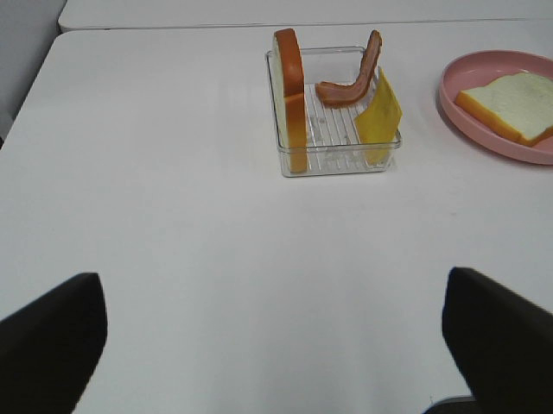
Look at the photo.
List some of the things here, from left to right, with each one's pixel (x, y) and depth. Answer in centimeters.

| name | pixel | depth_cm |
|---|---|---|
| white bread sandwich | [288, 80] | 41.2 |
| brown sausage | [332, 95] | 56.6 |
| clear plastic basket | [333, 147] | 45.4 |
| pink plate | [480, 68] | 60.6 |
| white bread sandwich | [518, 108] | 52.3 |

